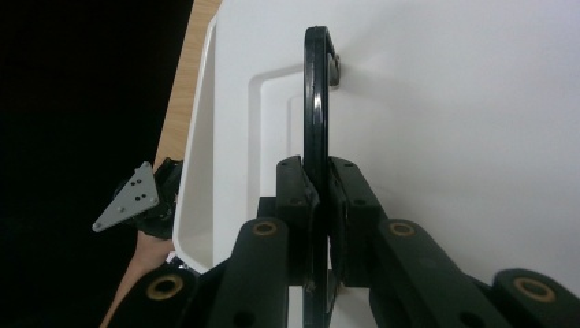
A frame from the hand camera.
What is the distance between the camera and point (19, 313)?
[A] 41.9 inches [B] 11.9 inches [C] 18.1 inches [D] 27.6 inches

[A] 41.9 inches

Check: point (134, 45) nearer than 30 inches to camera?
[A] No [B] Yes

[A] No

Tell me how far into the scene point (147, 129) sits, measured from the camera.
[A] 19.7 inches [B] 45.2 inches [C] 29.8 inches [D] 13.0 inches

[B] 45.2 inches

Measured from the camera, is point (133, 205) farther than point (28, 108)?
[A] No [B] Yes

[A] No

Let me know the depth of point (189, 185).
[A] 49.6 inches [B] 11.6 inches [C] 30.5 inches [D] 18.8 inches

[B] 11.6 inches

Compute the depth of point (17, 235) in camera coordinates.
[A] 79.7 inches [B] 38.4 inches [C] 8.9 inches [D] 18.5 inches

[B] 38.4 inches

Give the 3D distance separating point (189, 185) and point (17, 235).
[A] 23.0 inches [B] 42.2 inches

[B] 42.2 inches

